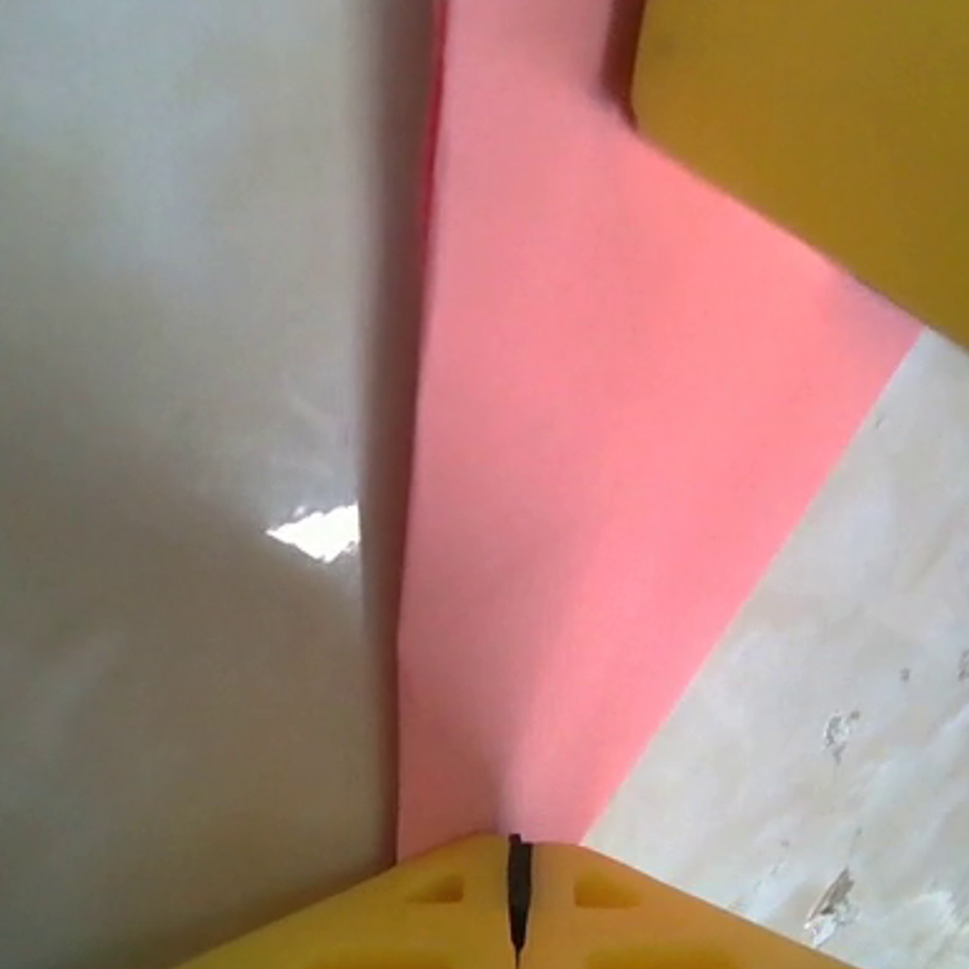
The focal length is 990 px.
Is the gripper's aim off the paper sheet seen at (579,502) by no more than 2 cm? (yes/no) no
Give the along-axis distance from the fingertip plane to the paper sheet seen at (579,502). [cm] Around 0.8 cm to go.
